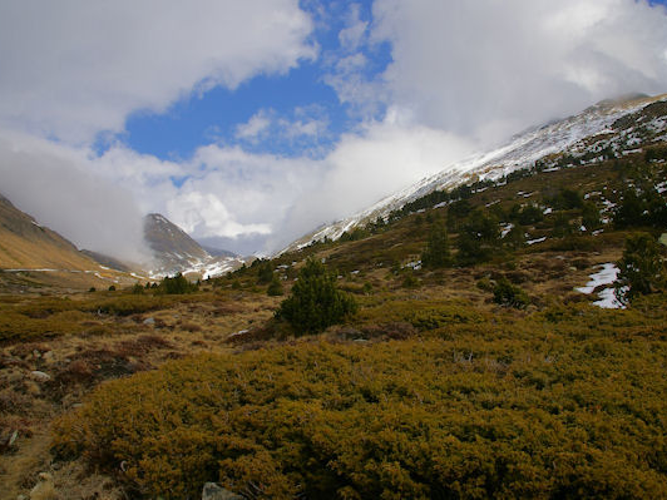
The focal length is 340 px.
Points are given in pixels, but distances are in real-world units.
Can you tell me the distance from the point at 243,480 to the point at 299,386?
2830mm

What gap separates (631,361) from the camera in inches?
304

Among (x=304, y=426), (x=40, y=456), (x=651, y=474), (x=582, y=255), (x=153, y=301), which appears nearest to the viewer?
(x=651, y=474)

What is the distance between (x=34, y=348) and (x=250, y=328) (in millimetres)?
9879

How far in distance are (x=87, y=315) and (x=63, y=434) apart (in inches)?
813

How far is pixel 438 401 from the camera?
6.82 m

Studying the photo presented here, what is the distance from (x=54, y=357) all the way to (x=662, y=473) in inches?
721

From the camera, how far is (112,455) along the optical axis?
707cm

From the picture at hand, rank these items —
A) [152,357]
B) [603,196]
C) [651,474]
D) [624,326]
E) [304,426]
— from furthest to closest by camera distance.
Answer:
[603,196] > [152,357] > [624,326] > [304,426] > [651,474]

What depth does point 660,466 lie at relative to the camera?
4.73 metres

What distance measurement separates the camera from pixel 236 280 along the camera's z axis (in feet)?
236

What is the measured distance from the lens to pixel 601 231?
4553 cm

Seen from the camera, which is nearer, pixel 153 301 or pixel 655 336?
pixel 655 336

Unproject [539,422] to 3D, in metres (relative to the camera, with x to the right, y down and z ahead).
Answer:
(3.49, 2.93, 5.73)

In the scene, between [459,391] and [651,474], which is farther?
[459,391]

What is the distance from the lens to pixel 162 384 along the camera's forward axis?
9441mm

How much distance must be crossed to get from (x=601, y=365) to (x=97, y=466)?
10980 mm

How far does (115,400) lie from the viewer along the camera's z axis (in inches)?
339

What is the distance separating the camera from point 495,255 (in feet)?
135

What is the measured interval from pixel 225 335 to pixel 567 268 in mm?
29853

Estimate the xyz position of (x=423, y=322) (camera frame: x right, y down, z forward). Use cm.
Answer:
(404, 329, 1533)

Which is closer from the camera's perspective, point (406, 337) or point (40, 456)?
point (40, 456)

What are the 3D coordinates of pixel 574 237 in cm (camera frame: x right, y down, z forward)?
(2915, -146, 4092)
